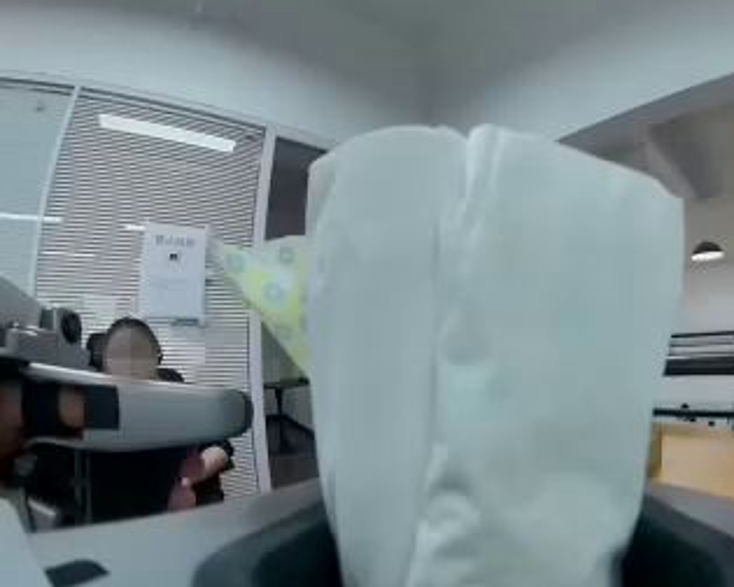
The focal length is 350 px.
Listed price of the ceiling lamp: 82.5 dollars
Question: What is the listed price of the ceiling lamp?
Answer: 82.5 dollars

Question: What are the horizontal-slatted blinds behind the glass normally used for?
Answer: Blocking light and giving privacy

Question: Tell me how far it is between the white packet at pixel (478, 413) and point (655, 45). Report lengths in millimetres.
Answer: The Euclidean distance from the white packet at pixel (478, 413) to point (655, 45) measures 1754 millimetres.

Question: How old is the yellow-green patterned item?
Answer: I can't tell its age from the photo.

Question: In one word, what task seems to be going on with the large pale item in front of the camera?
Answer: Handling

